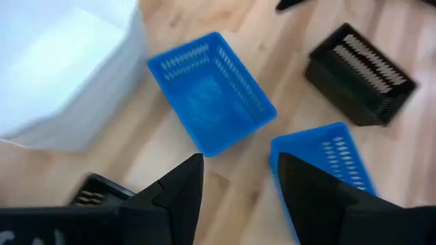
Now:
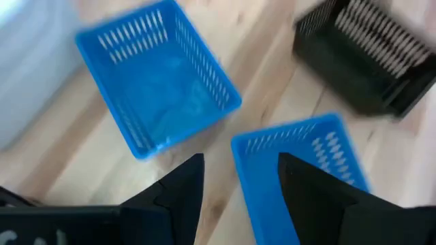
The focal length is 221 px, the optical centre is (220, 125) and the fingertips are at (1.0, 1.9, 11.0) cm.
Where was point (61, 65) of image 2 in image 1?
[130, 82]
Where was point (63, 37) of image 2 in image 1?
[136, 60]
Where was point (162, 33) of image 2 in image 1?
[206, 58]
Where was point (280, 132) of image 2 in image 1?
[301, 136]
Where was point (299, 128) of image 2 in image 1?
[314, 133]
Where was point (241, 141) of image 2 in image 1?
[277, 143]
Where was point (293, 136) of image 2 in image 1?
[310, 139]
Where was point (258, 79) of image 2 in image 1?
[279, 96]
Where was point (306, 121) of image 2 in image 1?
[322, 128]
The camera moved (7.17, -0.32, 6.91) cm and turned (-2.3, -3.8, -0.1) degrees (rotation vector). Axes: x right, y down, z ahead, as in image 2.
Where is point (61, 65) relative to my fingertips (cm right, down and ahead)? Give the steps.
Match in image 1: (130, 82)
Lens distortion: small
Corrected for the turn = (130, 82) rotated by (2.3, 3.8, 0.1) degrees = (146, 74)
Shift in x = 146 − 61 = 85 px
Pixels from centre = 146 − 220 = -74 px
Depth = (focal length × move right − pixels from centre × move ahead) ÷ shift = (221 × 7.17 − (-74) × 6.91) ÷ 85 = (1584.57 − (-511.34)) ÷ 85 = 2095.91 ÷ 85 = 24.7 cm
Right of the camera ≈ -18.0 cm
Down from the camera ≈ -6.7 cm
From the fingertips = (right, down, depth) − fingertips = (-18.0, -6.7, 24.7) − (1.0, 1.9, 11.0) = (-19.0, -8.6, 13.7) cm
Between the fingers? no
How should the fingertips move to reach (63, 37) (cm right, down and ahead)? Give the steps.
Match in image 1: (136, 60)
Lens distortion: small
Corrected for the turn = (136, 60) rotated by (2.3, 3.8, 0.1) degrees = (152, 52)
Shift in x = 152 − 63 = 89 px
Pixels from centre = 152 − 220 = -68 px
Depth = (focal length × move right − pixels from centre × move ahead) ÷ shift = (221 × 7.17 − (-68) × 6.91) ÷ 89 = (1584.57 − (-469.88)) ÷ 89 = 2054.45 ÷ 89 = 23.1 cm
Right of the camera ≈ -16.6 cm
Down from the camera ≈ -9.2 cm
From the fingertips = (right, down, depth) − fingertips = (-16.6, -9.2, 23.1) − (1.0, 1.9, 11.0) = (-17.6, -11.1, 12.1) cm
Between the fingers? no
